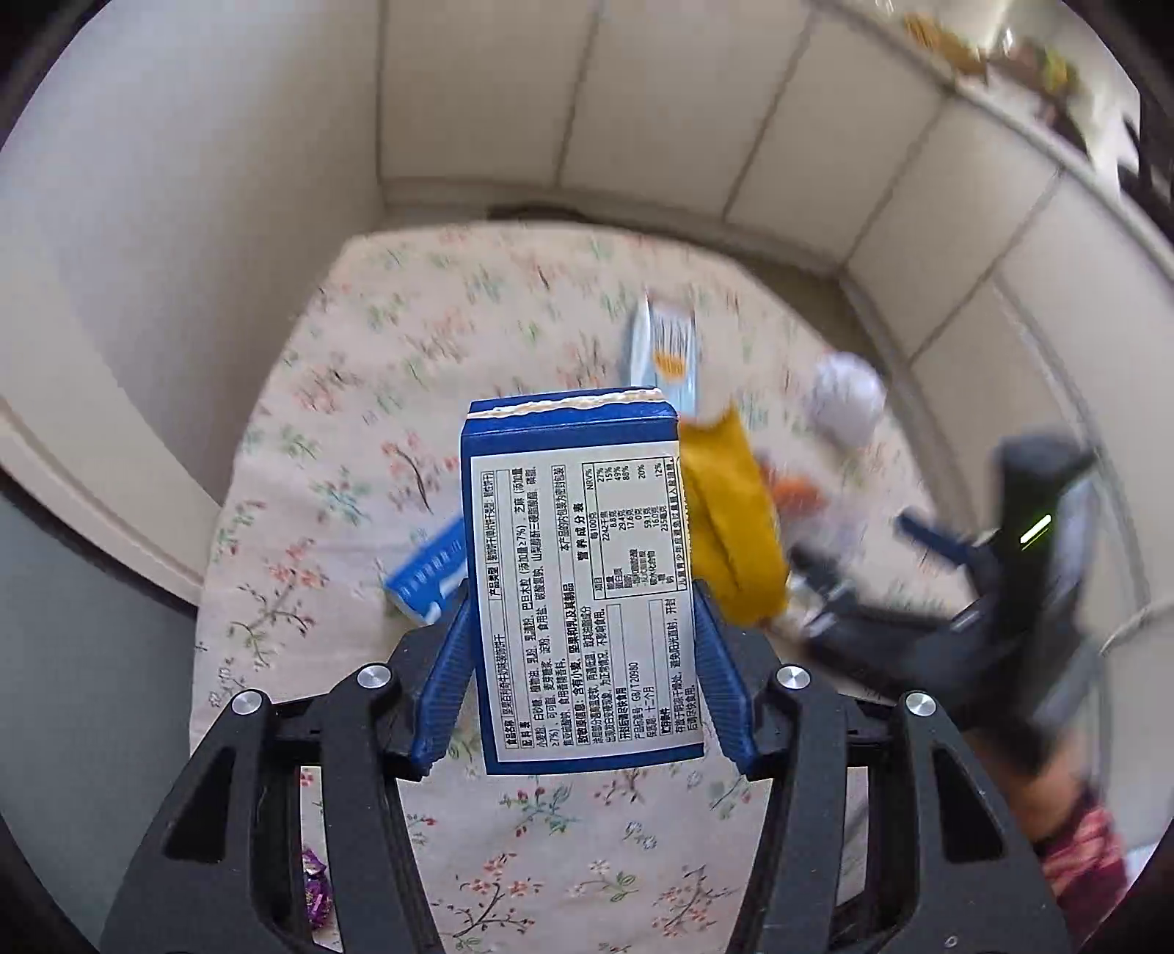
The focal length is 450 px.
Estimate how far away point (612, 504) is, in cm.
10.9
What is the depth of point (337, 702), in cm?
6.4
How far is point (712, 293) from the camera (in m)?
0.43
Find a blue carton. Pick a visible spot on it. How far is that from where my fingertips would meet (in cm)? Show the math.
Where the fingertips would meet: pixel (586, 598), depth ~ 13.1 cm
Blue carton: pixel (577, 528), depth ~ 10.7 cm
Ahead = object depth - fingertip depth = 10.7 - 13.1 = -2.4 cm
Right of the fingertips ~ -0.2 cm
Down from the fingertips ~ -2.3 cm
Total distance = sqrt(ahead**2 + right**2 + down**2) = sqrt((-2.4)**2 + (-0.2)**2 + (-2.3)**2) = 3.3 cm
